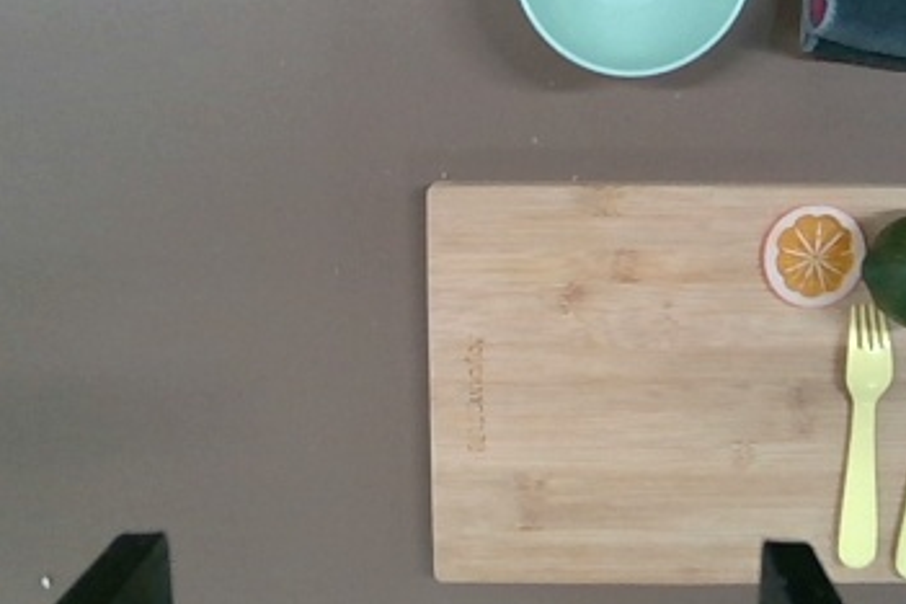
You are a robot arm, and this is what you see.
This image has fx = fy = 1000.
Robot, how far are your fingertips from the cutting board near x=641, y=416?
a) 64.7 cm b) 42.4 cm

b

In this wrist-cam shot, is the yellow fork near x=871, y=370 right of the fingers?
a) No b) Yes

b

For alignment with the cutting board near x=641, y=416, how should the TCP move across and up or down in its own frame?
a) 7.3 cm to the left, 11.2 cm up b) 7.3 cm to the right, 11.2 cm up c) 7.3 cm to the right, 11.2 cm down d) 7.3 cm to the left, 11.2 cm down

c

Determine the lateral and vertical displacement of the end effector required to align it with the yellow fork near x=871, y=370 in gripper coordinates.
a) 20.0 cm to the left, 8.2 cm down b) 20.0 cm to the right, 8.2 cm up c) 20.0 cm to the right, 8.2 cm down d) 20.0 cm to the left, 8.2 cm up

c

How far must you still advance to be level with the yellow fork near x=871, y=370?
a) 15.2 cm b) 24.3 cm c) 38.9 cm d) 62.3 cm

c

